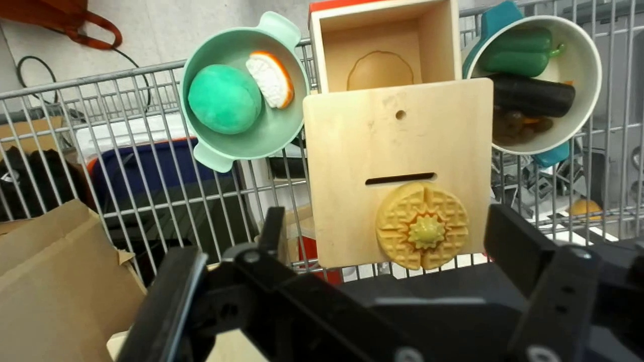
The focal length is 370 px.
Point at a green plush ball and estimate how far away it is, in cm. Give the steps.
Pixel: (225, 98)
Edge pixels: (191, 82), (258, 116)
Size in the image = √((258 - 191)² + (116 - 82)²) = 75 px
Real size ≈ 6.6 cm
Distance from the camera = focal length × real size / size in the image = 370 × 6.6 / 75 = 32.6 cm
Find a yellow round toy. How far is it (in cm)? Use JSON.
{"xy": [425, 226], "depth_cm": 28.9}
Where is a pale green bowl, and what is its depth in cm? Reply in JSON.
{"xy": [279, 128], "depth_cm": 37.0}
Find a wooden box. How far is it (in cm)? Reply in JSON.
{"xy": [347, 146], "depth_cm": 29.3}
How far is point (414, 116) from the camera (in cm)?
28.9
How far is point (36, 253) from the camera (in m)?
0.332
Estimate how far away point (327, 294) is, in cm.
8.9
